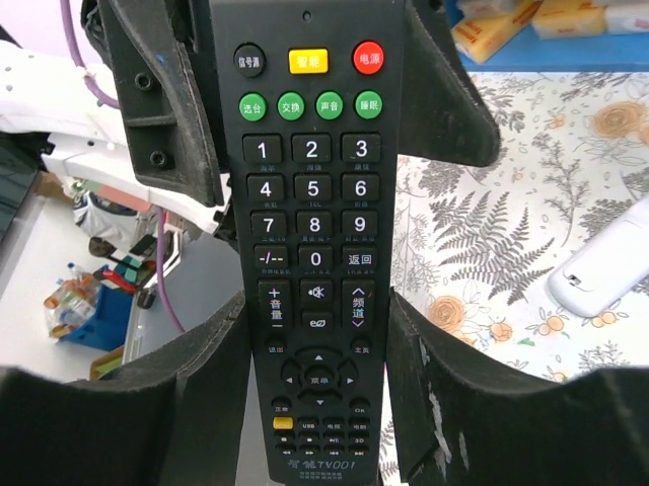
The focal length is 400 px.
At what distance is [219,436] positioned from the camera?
89mm

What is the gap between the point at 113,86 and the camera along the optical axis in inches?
12.62

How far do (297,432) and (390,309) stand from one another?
0.219 ft

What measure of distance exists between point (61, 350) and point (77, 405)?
8.653ft

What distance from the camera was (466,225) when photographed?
41.7 cm

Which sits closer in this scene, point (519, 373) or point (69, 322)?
point (519, 373)

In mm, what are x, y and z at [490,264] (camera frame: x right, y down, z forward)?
(159, 17, 381)

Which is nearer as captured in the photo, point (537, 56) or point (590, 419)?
point (590, 419)

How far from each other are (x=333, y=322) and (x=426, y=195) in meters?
0.38

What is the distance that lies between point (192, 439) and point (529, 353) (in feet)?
1.05

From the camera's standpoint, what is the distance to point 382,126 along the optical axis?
4.06 inches

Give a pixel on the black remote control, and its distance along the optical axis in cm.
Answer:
(314, 201), 11.1 cm

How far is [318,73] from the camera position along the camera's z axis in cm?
9.8

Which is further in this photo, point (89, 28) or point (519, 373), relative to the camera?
point (89, 28)

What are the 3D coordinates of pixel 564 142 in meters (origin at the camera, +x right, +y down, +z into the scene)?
(0.232, -0.102, 0.382)

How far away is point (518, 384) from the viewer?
64 mm

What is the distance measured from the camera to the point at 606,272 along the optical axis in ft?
0.96

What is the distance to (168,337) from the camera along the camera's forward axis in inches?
29.73
